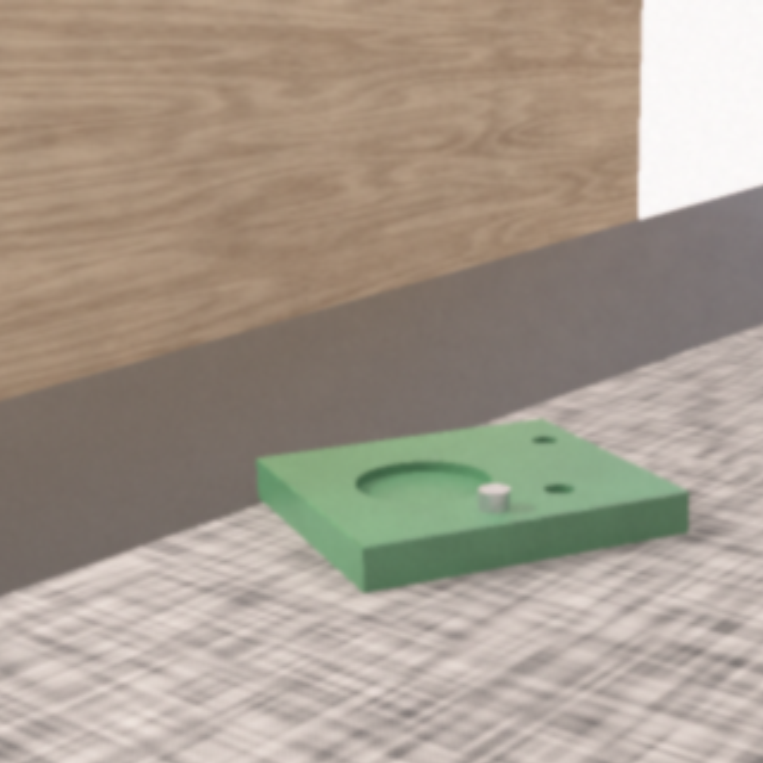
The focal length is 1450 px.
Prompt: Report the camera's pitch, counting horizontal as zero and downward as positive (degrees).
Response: 14

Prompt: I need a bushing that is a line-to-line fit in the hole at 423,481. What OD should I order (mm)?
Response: 43

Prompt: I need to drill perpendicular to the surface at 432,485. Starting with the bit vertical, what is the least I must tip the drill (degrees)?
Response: 0

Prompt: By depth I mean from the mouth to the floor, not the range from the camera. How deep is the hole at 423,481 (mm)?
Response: 4

